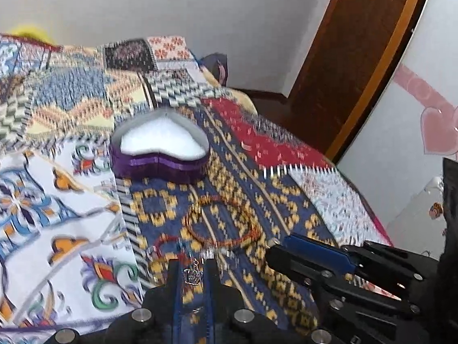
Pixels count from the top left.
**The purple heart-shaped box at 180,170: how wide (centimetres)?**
approx. 9.9cm

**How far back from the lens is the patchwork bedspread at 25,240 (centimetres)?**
approx. 14.4cm

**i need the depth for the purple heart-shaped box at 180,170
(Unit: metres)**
approx. 0.232m

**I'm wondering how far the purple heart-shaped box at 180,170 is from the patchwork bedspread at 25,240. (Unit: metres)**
approx. 0.148m

